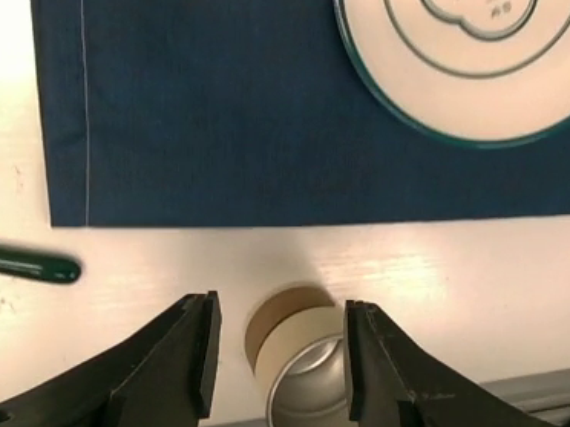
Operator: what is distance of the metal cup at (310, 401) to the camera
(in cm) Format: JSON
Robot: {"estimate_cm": 35.0}
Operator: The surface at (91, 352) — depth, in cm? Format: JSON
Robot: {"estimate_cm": 34.4}
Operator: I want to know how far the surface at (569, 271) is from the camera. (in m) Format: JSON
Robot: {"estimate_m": 0.424}
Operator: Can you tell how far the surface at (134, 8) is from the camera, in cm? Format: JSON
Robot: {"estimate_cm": 29.9}
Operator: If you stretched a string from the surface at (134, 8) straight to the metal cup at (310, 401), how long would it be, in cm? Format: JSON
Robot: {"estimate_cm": 23.4}
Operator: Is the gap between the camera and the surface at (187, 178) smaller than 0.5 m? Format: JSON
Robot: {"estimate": true}
